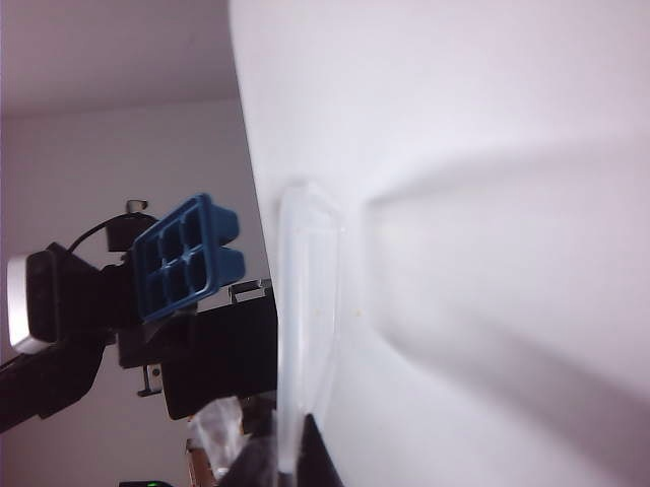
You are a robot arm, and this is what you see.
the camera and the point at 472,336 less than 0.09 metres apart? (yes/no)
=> No.
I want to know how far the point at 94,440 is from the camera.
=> Approximately 1.64 metres.
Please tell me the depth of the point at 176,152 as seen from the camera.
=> 1.71 metres, roughly.
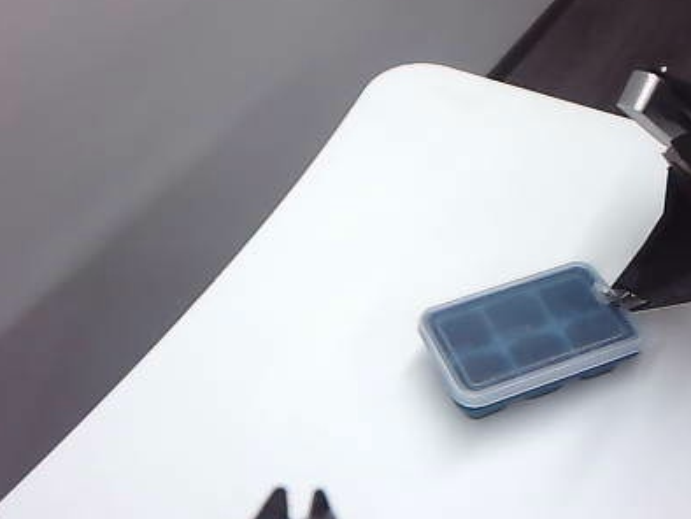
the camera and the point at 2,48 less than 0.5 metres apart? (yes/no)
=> No.
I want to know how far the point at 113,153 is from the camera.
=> Approximately 0.88 metres.
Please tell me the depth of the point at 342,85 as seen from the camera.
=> 1.22 metres, roughly.
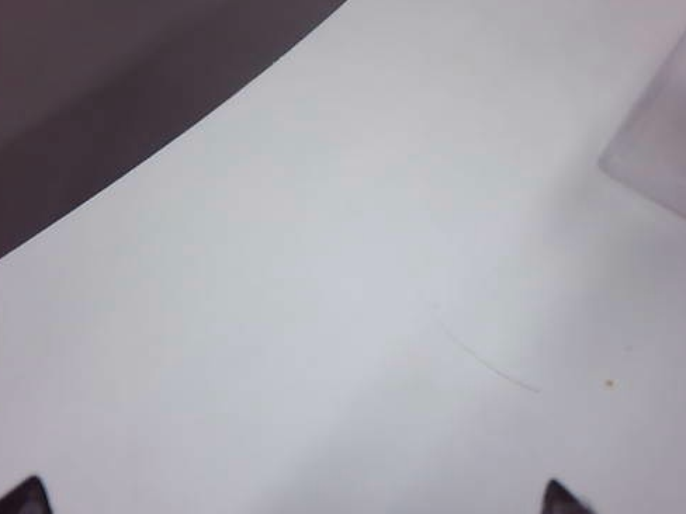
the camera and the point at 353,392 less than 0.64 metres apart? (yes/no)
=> Yes.
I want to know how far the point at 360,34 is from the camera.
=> Approximately 0.42 metres.
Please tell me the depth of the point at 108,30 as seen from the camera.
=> 0.71 metres, roughly.
